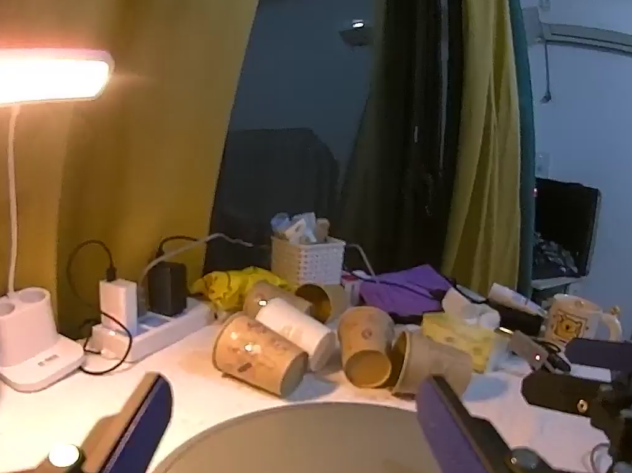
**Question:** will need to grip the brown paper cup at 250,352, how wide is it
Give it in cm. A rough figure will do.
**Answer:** Approx. 6 cm.

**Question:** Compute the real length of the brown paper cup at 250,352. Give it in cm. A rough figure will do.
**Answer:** Approx. 10 cm.

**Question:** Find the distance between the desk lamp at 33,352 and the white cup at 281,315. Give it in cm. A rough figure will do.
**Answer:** Approx. 29 cm.

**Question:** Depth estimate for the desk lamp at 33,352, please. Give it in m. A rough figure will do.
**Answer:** Approx. 0.35 m.

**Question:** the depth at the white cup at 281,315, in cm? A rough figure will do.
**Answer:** Approx. 45 cm.

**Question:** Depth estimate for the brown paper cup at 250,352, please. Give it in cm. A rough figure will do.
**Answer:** Approx. 37 cm.

